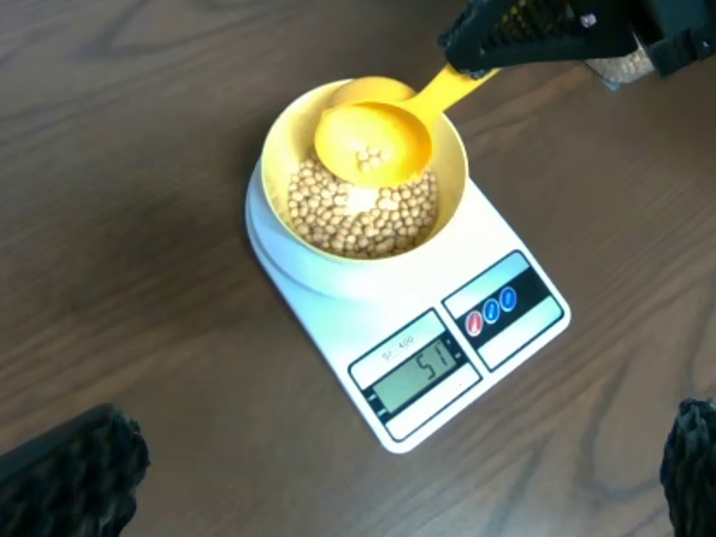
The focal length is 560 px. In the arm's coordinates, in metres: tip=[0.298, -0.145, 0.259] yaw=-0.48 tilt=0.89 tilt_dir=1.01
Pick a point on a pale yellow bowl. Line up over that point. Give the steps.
Pale yellow bowl: at (288, 148)
Where the gripper would land: (359, 483)
Error right in the image ≈ -0.054 m
Error up in the image ≈ 0.184 m
Image right, in the arm's axes = (cos(yaw), sin(yaw)) = (cos(-0.48), sin(-0.48)) = (0.887, -0.462)
Image up, in the arm's axes = (-sin(yaw), cos(yaw)) = (0.462, 0.887)
Move = error right × image right + error up × image up = -0.054 × (0.887, -0.462) + 0.184 × (0.462, 0.887) = (0.037, 0.188) m
Goal = tip + move = (0.298, -0.145) + (0.037, 0.188) = (0.335, 0.043) m
Distance to move = √(0.037² + 0.188²) = 0.192 m
Lined up already (within 0.02 m)? 0.192 ≥ 0.02, so no
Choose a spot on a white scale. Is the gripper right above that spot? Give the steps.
White scale: at (425, 322)
Where the gripper would land: (359, 483)
Error right in the image ≈ 0.037 m
Error up in the image ≈ 0.094 m
Image right, in the arm's axes = (cos(yaw), sin(yaw)) = (cos(-0.48), sin(-0.48)) = (0.887, -0.462)
Image up, in the arm's axes = (-sin(yaw), cos(yaw)) = (0.462, 0.887)
Move = error right × image right + error up × image up = 0.037 × (0.887, -0.462) + 0.094 × (0.462, 0.887) = (0.076, 0.066) m
Goal = tip + move = (0.298, -0.145) + (0.076, 0.066) = (0.374, -0.079) m
Distance to move = √(0.076² + 0.066²) = 0.101 m
Lined up (within 0.02 m)? 0.101 ≥ 0.02, so no
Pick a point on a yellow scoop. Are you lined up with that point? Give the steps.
Yellow scoop: at (376, 129)
Where the gripper would land: (359, 483)
Error right in the image ≈ -0.003 m
Error up in the image ≈ 0.172 m
Image right, in the arm's axes = (cos(yaw), sin(yaw)) = (cos(-0.48), sin(-0.48)) = (0.887, -0.462)
Image up, in the arm's axes = (-sin(yaw), cos(yaw)) = (0.462, 0.887)
Move = error right × image right + error up × image up = -0.003 × (0.887, -0.462) + 0.172 × (0.462, 0.887) = (0.077, 0.154) m
Goal = tip + move = (0.298, -0.145) + (0.077, 0.154) = (0.375, 0.009) m
Distance to move = √(0.077² + 0.154²) = 0.172 m
Lined up (within 0.02 m)? 0.172 ≥ 0.02, so no
